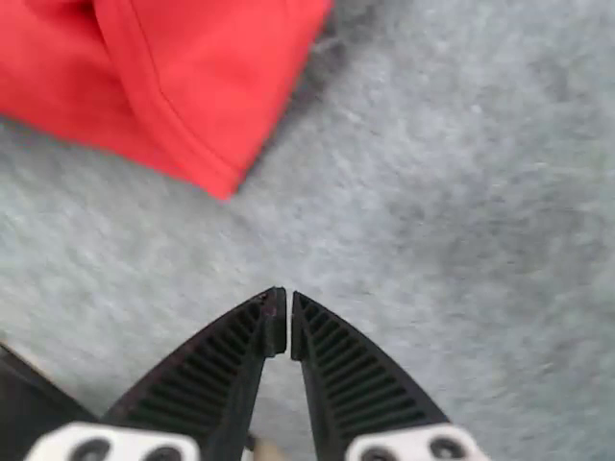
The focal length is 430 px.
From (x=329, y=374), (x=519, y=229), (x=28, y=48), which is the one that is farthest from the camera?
(x=519, y=229)

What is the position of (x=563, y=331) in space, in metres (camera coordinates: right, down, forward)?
(0.122, 0.050, 0.216)

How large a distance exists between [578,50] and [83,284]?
240mm

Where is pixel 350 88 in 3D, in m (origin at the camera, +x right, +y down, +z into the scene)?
(0.014, -0.059, 0.180)

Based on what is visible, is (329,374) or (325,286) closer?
(329,374)

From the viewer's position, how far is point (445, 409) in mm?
229

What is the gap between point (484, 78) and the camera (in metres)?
0.180

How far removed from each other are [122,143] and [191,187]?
33mm

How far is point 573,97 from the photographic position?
0.183 metres

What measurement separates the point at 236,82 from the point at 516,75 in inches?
4.51

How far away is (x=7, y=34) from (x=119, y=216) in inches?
3.18

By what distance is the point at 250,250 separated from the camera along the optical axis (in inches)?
7.89

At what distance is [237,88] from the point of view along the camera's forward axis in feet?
0.572

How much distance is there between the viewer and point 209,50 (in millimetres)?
170

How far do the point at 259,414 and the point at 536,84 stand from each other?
0.668ft

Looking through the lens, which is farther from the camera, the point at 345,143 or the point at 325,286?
the point at 325,286

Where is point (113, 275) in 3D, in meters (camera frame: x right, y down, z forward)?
(-0.095, 0.021, 0.203)

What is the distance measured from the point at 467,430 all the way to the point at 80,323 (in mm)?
206

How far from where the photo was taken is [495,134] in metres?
0.187

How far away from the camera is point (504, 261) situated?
0.670 ft

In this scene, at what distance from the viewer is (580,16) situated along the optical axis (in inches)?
6.85

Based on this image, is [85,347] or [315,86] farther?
[85,347]

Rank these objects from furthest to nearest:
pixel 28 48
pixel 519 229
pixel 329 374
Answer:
pixel 519 229 > pixel 28 48 > pixel 329 374
